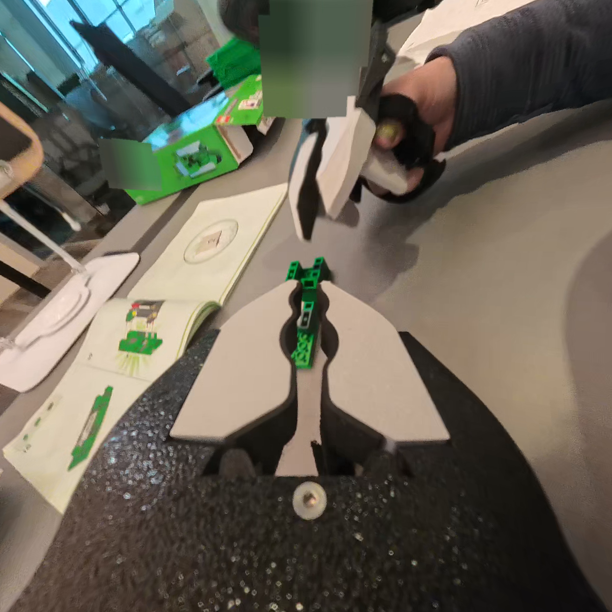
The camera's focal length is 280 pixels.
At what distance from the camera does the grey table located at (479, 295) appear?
Around 18.3 centimeters.
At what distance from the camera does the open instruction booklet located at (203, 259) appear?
Around 35.2 centimeters.
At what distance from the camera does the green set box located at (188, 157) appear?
Around 48.9 centimeters.
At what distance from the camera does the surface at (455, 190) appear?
Around 24.9 centimeters.
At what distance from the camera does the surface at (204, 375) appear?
Around 7.9 centimeters.
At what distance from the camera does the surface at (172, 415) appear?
Around 6.8 centimeters.
